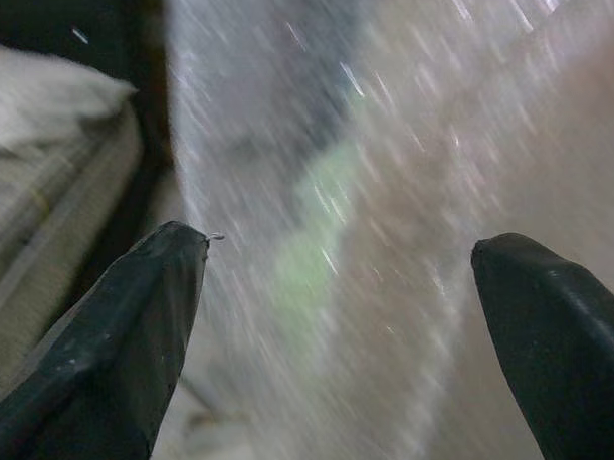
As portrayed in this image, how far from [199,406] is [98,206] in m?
0.51

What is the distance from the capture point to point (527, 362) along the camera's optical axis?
0.08 m

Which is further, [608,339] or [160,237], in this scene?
[160,237]

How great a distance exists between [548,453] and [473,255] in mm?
43

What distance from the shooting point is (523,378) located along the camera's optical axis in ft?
0.26

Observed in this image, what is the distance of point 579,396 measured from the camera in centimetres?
6.7

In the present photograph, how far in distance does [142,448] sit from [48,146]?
3.365 ft

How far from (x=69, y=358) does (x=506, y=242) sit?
8.2cm

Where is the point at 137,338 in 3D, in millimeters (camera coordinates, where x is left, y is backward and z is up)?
(27, -64, -17)

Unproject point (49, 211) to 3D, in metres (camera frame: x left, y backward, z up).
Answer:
(0.523, -0.828, 0.038)

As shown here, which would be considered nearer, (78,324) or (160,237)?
(78,324)

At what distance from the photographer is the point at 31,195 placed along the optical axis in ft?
2.69

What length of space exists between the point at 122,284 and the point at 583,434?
0.260 ft

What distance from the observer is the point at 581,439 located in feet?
0.22

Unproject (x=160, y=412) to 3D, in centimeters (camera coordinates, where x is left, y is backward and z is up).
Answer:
(2.9, -8.0, -3.6)

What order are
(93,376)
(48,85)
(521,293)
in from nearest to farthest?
1. (93,376)
2. (521,293)
3. (48,85)

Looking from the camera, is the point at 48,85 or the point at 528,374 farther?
the point at 48,85

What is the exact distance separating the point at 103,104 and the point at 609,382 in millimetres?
1124

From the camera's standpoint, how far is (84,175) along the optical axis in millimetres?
934

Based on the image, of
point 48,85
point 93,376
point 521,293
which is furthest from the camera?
point 48,85

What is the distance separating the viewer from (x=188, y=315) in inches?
3.58

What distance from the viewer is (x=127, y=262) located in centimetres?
7.4

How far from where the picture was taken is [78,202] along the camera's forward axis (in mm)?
897
